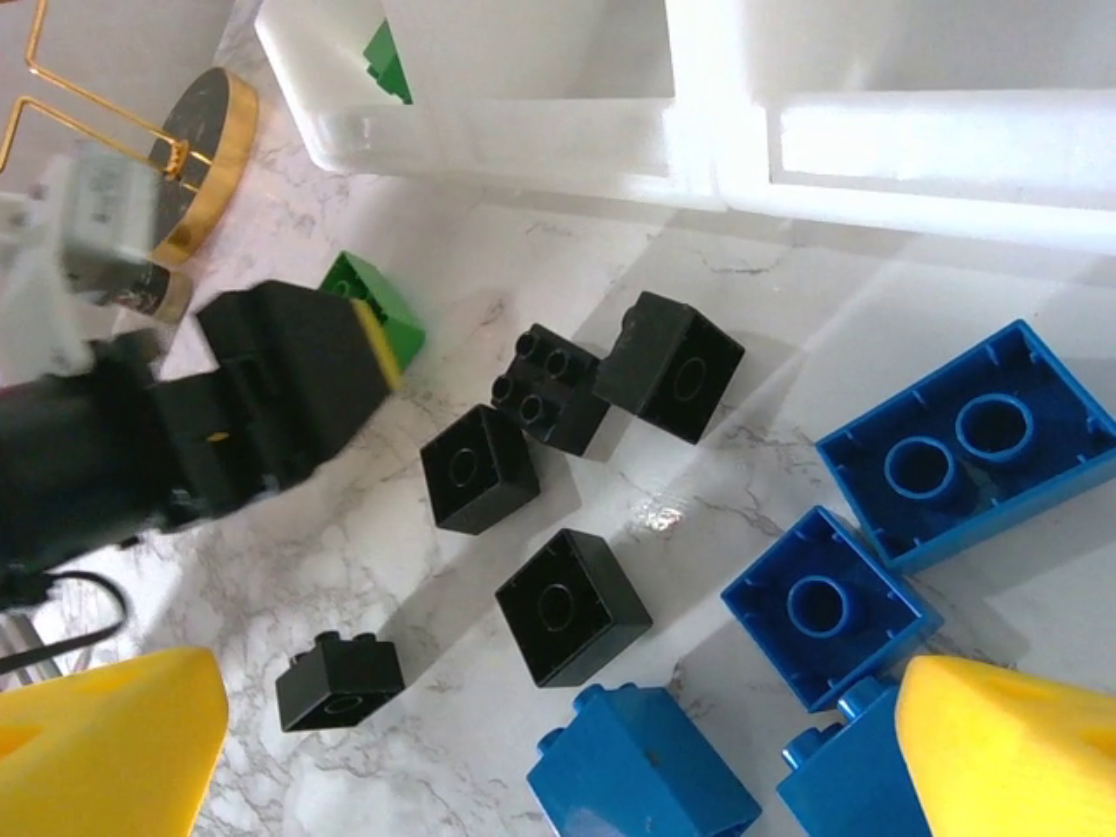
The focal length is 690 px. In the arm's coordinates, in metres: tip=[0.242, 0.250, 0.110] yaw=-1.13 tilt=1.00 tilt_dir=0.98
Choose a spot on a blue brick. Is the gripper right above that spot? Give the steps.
Blue brick: pixel (827, 614)
Spot straight below the gripper: (776, 692)
Error right in the image ≈ 0.011 m
Error up in the image ≈ 0.016 m
Image right, in the arm's axes = (cos(yaw), sin(yaw)) = (cos(-1.13), sin(-1.13)) = (0.427, -0.904)
Image up, in the arm's axes = (-sin(yaw), cos(yaw)) = (0.904, 0.427)
Move = error right × image right + error up × image up = 0.011 × (0.427, -0.904) + 0.016 × (0.904, 0.427) = (0.019, -0.003) m
Goal = tip + move = (0.242, 0.250) + (0.019, -0.003) = (0.261, 0.247) m
Length of the move = √(0.019² + (-0.003)²) = 0.019 m
Lined up (within 0.02 m)? 0.019 < 0.02, so yes
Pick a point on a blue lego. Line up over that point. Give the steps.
Blue lego: pixel (630, 768)
Spot straight below the gripper: (776, 692)
Error right in the image ≈ -0.032 m
Error up in the image ≈ -0.016 m
Image right, in the arm's axes = (cos(yaw), sin(yaw)) = (cos(-1.13), sin(-1.13)) = (0.427, -0.904)
Image up, in the arm's axes = (-sin(yaw), cos(yaw)) = (0.904, 0.427)
Move = error right × image right + error up × image up = -0.032 × (0.427, -0.904) + (-0.016) × (0.904, 0.427) = (-0.028, 0.022) m
Goal = tip + move = (0.242, 0.250) + (-0.028, 0.022) = (0.214, 0.272) m
Length of the move = √((-0.028)² + 0.022²) = 0.036 m
Lined up before moving (within 0.02 m)? 0.036 ≥ 0.02, so no
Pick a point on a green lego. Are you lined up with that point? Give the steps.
Green lego: pixel (354, 279)
Spot straight below the gripper: (776, 692)
Error right in the image ≈ -0.175 m
Error up in the image ≈ 0.173 m
Image right, in the arm's axes = (cos(yaw), sin(yaw)) = (cos(-1.13), sin(-1.13)) = (0.427, -0.904)
Image up, in the arm's axes = (-sin(yaw), cos(yaw)) = (0.904, 0.427)
Move = error right × image right + error up × image up = -0.175 × (0.427, -0.904) + 0.173 × (0.904, 0.427) = (0.082, 0.232) m
Goal = tip + move = (0.242, 0.250) + (0.082, 0.232) = (0.324, 0.482) m
Length of the move = √(0.082² + 0.232²) = 0.246 m
Lined up (within 0.02 m)? 0.246 ≥ 0.02, so no
